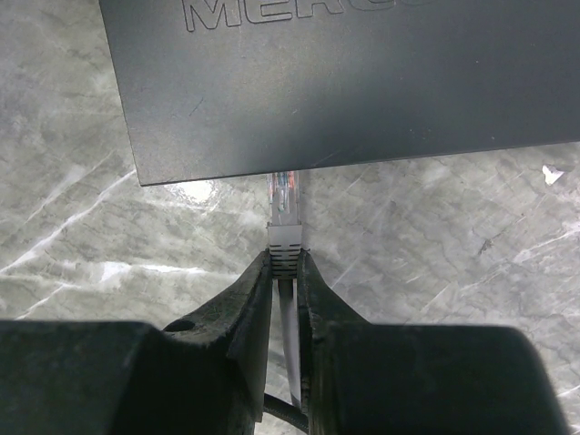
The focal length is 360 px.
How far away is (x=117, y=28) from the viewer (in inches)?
4.14

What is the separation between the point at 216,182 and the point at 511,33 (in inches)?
4.32

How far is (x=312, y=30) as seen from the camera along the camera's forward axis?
0.103 m

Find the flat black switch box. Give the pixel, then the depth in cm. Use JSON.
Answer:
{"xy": [363, 82], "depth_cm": 10.6}

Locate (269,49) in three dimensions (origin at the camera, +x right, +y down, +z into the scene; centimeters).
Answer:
(-0.6, -4.9, 10.5)

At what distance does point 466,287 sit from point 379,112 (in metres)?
0.090

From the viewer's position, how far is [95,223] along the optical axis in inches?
5.91

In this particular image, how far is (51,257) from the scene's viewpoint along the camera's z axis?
15.5cm

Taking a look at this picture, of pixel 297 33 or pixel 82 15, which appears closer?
pixel 297 33

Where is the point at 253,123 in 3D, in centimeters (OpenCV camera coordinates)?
(-1.1, -2.9, 11.1)

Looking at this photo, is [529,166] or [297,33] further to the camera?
[529,166]

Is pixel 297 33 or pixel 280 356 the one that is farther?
pixel 280 356

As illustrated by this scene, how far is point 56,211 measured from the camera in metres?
0.149

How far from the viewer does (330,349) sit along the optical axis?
0.034 metres

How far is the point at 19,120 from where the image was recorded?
0.456 ft

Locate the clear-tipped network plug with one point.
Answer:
[284, 205]

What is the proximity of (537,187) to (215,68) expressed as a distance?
0.423 ft

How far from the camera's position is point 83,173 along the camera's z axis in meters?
0.144
